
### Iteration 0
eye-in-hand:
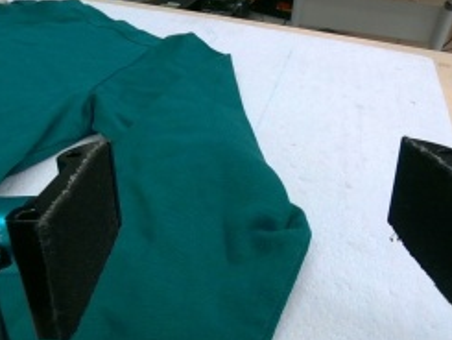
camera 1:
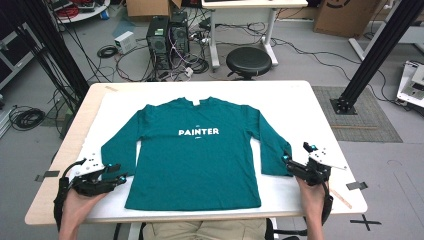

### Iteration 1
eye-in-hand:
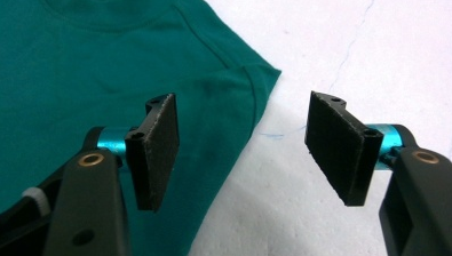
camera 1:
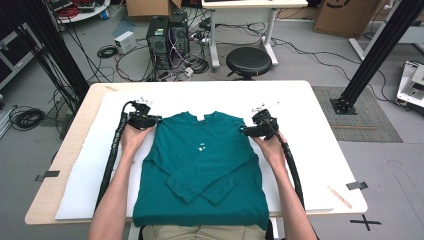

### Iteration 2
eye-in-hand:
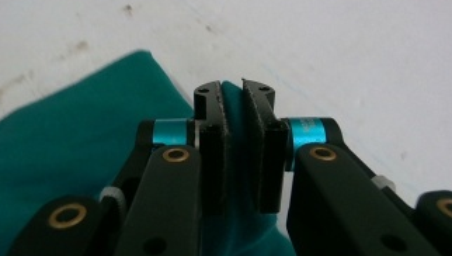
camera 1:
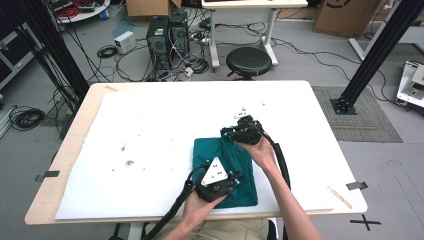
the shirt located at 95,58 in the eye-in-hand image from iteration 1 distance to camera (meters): 0.163
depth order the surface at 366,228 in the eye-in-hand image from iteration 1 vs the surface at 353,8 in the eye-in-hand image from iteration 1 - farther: surface at 353,8 in the eye-in-hand image from iteration 1
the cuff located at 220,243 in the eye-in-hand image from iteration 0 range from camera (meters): 0.161
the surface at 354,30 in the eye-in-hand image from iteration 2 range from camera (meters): 0.225
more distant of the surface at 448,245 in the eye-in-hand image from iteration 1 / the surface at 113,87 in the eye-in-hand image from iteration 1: surface at 113,87 in the eye-in-hand image from iteration 1
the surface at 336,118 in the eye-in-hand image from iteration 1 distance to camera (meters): 0.088
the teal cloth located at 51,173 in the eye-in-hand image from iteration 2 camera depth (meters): 0.160
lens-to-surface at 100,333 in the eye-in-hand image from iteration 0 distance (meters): 0.128
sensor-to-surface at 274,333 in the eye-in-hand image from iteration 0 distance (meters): 0.136
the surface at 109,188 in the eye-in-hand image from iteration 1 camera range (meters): 0.060
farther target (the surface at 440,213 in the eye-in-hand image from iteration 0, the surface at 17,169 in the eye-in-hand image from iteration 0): surface at 17,169 in the eye-in-hand image from iteration 0
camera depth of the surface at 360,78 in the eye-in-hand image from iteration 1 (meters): 0.162
